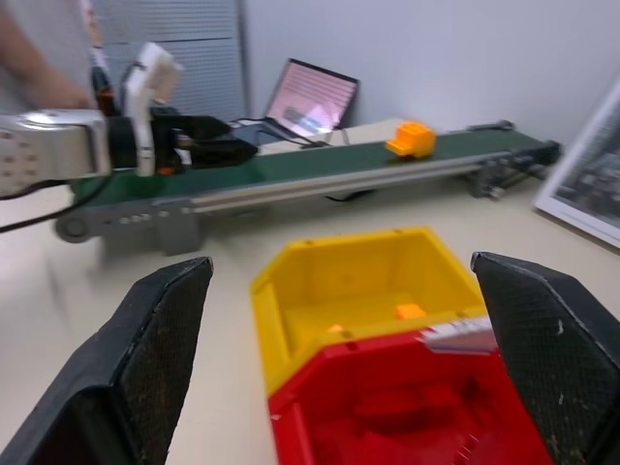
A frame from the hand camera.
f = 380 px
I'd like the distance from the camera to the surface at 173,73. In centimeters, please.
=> about 33.6cm
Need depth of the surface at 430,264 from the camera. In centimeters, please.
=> about 33.9cm
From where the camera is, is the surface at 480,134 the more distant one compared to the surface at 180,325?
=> yes
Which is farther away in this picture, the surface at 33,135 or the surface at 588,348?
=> the surface at 33,135
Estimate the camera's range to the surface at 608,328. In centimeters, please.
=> about 6.3cm
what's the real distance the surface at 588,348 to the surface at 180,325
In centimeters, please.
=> about 7.5cm
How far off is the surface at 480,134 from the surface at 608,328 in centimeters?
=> about 64.3cm
